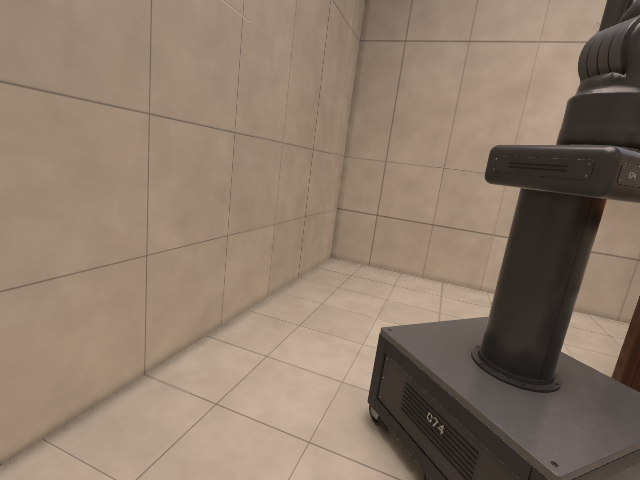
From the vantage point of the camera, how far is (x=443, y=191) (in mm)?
2416

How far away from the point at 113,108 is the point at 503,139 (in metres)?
2.213

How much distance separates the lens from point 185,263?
119.2cm

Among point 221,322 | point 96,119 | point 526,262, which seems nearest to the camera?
point 526,262

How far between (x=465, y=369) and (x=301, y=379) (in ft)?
1.901

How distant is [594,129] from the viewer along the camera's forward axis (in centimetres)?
64.6

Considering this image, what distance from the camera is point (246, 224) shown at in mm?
1513

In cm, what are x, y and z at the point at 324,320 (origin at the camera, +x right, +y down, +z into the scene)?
(2.2, 38.6, 166.2)

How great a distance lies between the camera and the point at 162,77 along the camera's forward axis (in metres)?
0.958

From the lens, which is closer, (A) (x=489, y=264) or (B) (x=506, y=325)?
(B) (x=506, y=325)

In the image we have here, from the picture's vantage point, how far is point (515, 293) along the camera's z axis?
0.773m

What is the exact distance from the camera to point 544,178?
681 millimetres

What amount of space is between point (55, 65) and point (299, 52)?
118.3 centimetres

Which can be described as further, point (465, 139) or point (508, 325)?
point (465, 139)

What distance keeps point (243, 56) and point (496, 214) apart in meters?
1.869

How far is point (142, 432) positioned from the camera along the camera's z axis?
0.892 meters

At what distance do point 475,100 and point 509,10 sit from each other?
533 mm

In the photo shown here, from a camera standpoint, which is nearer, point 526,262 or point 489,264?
point 526,262

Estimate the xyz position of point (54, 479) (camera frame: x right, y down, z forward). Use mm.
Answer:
(-569, 513, 743)

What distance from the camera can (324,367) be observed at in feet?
4.196

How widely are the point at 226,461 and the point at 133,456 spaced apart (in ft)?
0.713

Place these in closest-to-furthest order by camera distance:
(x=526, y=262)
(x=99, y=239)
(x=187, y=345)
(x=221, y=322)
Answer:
(x=526, y=262) < (x=99, y=239) < (x=187, y=345) < (x=221, y=322)

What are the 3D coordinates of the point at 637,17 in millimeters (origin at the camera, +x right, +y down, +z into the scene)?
(556, -389, 607)
